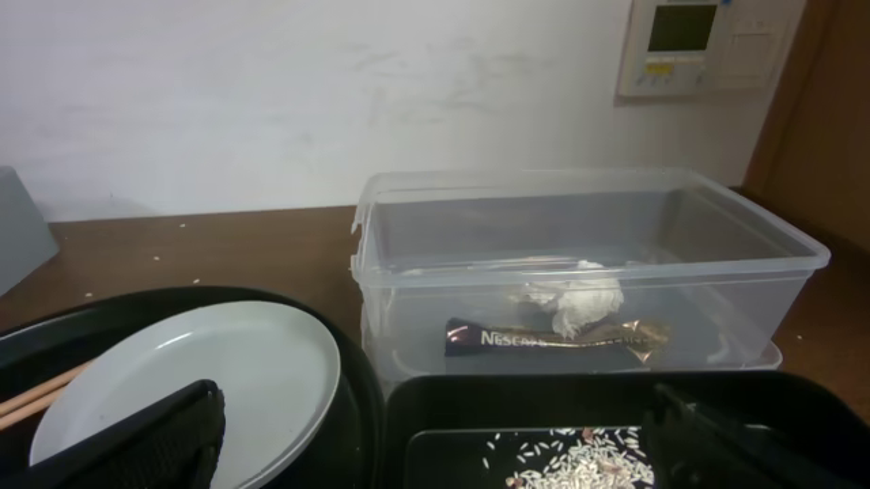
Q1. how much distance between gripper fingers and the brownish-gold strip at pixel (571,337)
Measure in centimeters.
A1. The Euclidean distance from the gripper fingertips to the brownish-gold strip at pixel (571,337) is 25.0cm.

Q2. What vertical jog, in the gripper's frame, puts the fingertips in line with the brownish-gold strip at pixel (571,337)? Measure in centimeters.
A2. The gripper's vertical error to the brownish-gold strip at pixel (571,337), expressed in its own frame, is 12.4cm down.

